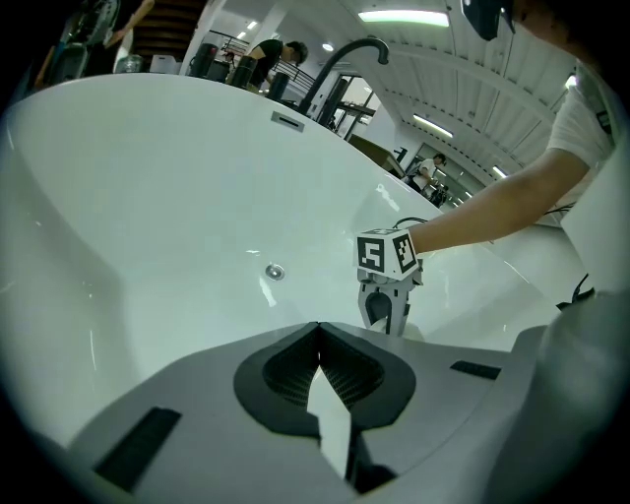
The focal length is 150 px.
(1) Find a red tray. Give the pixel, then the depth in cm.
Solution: no red tray in this image
(2) Along the viewing direction, how far away is the spot at (291, 210) in cm? Round it.
Solution: 54 cm
